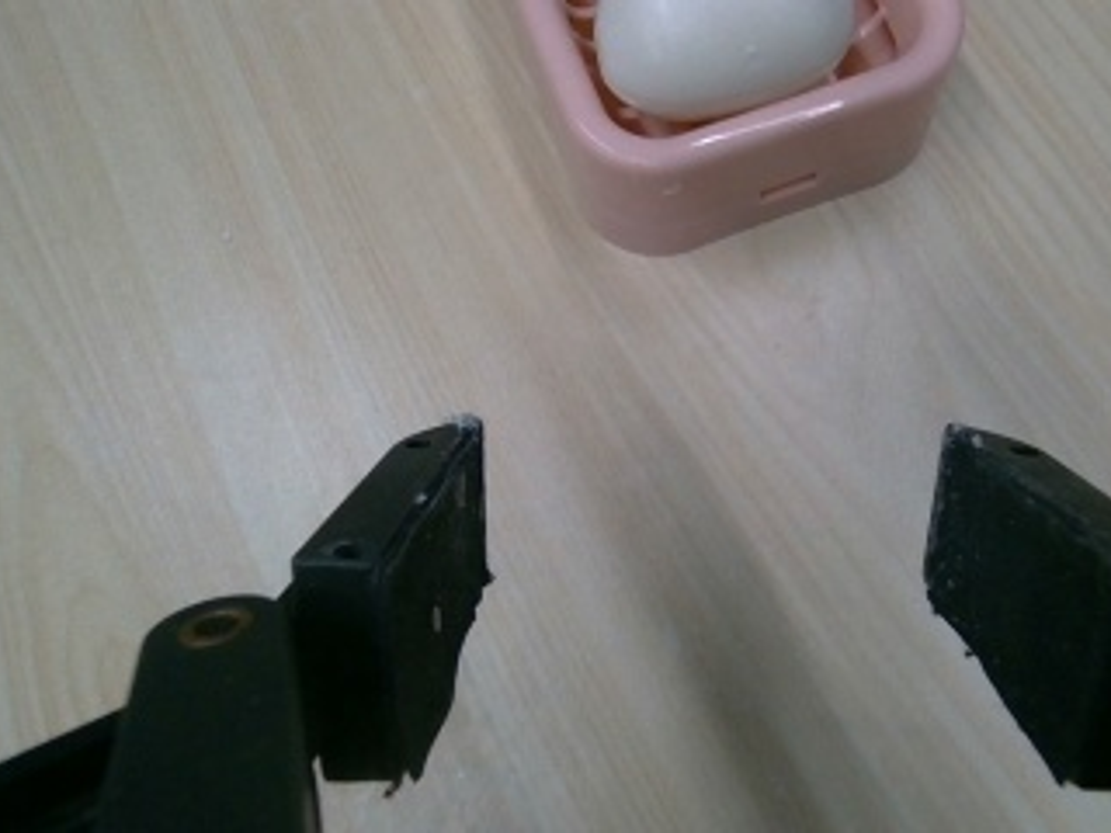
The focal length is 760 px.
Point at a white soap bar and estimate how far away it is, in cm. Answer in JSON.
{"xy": [703, 60], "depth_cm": 14.1}
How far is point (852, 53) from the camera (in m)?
0.165
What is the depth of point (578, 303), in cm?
17.3
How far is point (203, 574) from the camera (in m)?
0.162
